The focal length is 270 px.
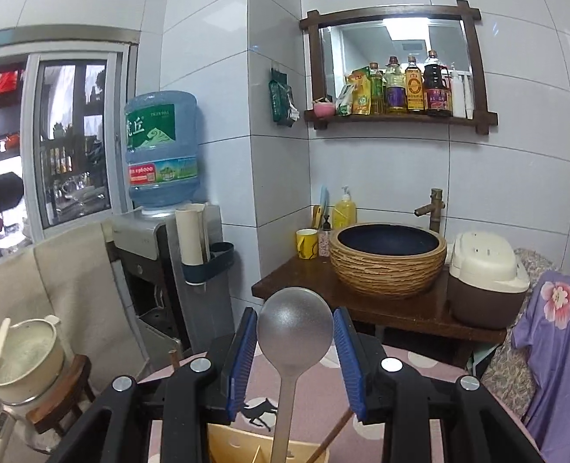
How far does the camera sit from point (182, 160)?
2.597 ft

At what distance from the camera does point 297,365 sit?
0.109 metres

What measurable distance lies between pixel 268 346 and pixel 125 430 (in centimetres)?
7.5

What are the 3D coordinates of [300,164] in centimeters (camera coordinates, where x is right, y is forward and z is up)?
(6.1, 108.3, 27.6)

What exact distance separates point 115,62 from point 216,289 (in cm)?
102.9

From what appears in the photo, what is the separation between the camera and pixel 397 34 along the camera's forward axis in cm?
79.7

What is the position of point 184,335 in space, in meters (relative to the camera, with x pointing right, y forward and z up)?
(-0.351, 0.834, -0.357)

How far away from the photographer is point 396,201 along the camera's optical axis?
0.999 metres

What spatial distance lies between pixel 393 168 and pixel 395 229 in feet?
0.824

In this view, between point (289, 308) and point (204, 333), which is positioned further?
point (204, 333)

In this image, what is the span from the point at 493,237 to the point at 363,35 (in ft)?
3.025

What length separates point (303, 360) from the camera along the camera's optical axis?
110 mm

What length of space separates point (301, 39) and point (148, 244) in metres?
1.045

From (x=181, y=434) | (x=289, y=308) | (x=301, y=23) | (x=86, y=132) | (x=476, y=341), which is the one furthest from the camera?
(x=301, y=23)

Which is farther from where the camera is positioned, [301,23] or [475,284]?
[301,23]

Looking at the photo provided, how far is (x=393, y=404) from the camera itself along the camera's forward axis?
0.058 metres

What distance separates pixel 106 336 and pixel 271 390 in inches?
32.18

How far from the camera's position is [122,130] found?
2.901 feet

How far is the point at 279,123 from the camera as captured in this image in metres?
0.882

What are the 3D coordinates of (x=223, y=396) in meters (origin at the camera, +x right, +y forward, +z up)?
(-0.019, 0.066, -0.048)

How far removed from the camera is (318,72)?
3.243ft

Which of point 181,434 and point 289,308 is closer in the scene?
point 181,434

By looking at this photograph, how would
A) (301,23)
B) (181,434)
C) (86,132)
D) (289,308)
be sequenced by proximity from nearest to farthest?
(181,434) < (289,308) < (86,132) < (301,23)
